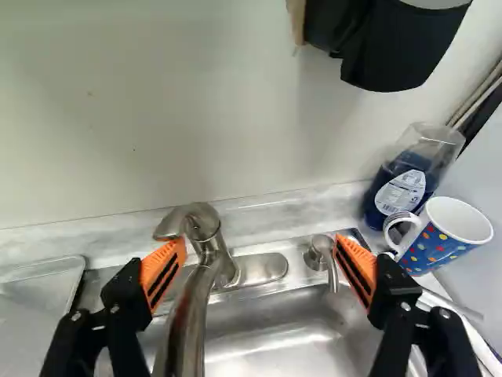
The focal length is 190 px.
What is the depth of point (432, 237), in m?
0.280
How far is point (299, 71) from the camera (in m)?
0.234
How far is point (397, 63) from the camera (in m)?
0.153
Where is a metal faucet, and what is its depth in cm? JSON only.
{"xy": [180, 357], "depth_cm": 12.4}
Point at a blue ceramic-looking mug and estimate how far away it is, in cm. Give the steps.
Pixel: (449, 228)
Edge pixels: (425, 205), (451, 260)
Apparent span = sqrt((451 - 425)^2 + (260 - 205)^2) = 61 px
Actual span: about 9.4 cm
Distance from the camera = focal length * actual span / apparent span = 190 * 9.4 / 61 = 29.3 cm
